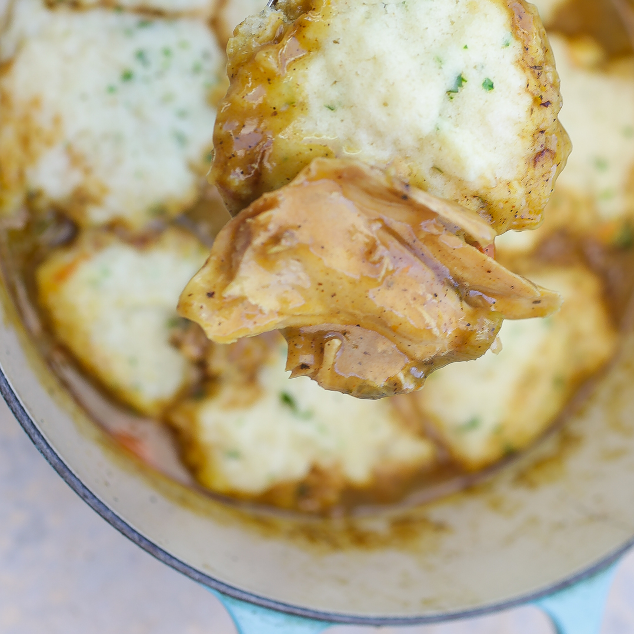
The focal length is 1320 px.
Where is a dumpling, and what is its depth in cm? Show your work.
Location: (396, 80)
Edge pixels: (229, 63), (557, 98)
Apparent span = √((557 - 229)² + (98 - 63)²) = 330 px
Physical span ≈ 7.6 cm
Distance = focal length × physical span / apparent span = 1320 × 7.6 / 330 = 30.4 cm
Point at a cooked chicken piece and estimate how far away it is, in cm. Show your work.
Location: (359, 280)
Edge pixels: (204, 266), (556, 299)
Apparent span = √((556 - 204)² + (299 - 266)²) = 354 px
Physical span ≈ 7.7 cm
Distance = focal length × physical span / apparent span = 1320 × 7.7 / 354 = 28.7 cm
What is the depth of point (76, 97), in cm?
38.1
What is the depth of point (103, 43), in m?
0.384
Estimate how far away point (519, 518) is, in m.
0.419
